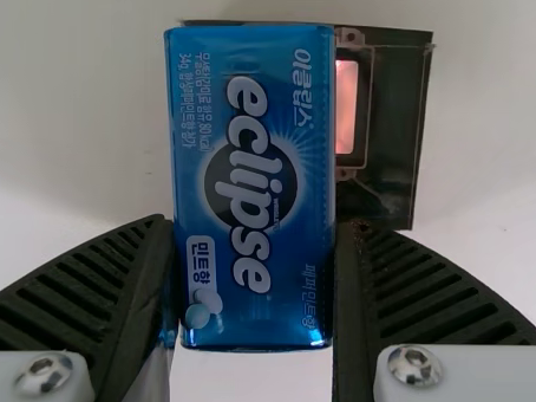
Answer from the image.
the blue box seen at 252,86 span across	3.7 cm
